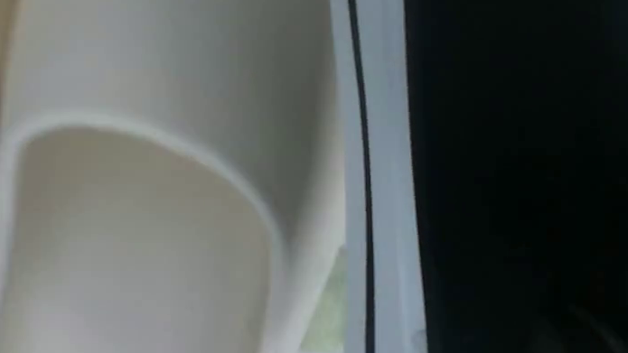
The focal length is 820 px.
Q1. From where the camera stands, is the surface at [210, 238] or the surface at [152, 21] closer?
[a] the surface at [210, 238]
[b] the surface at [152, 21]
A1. b

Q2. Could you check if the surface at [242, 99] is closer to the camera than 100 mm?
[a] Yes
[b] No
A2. b

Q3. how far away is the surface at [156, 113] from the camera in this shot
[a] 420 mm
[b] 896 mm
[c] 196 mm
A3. c

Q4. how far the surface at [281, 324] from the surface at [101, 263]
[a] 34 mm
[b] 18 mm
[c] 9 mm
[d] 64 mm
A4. d

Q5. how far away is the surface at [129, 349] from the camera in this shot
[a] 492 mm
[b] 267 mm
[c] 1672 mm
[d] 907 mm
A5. b

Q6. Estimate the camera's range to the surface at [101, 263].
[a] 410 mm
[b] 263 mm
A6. b

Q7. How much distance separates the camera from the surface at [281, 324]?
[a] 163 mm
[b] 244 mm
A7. b

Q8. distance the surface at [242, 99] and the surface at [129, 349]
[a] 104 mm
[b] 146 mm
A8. a

